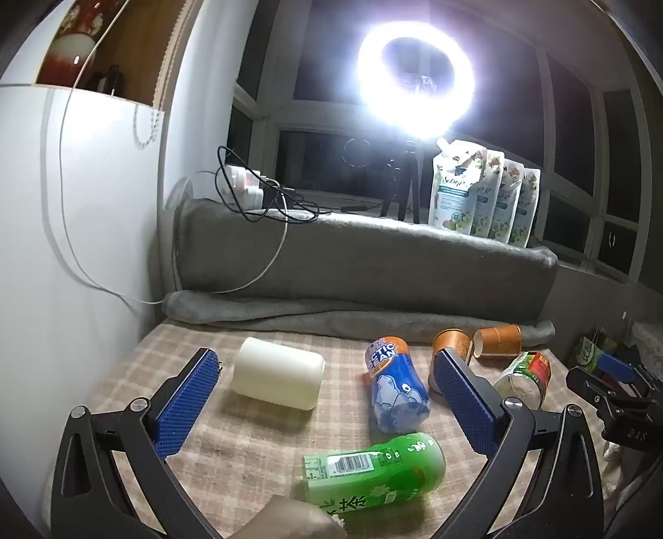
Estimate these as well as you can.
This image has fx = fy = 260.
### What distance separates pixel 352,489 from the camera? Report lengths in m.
0.141

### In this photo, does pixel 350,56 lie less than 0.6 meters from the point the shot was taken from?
No.

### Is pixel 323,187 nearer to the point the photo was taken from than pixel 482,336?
No.

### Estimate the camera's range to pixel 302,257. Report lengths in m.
0.432

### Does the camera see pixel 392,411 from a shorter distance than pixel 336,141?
Yes.

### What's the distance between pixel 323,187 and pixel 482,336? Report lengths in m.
0.999

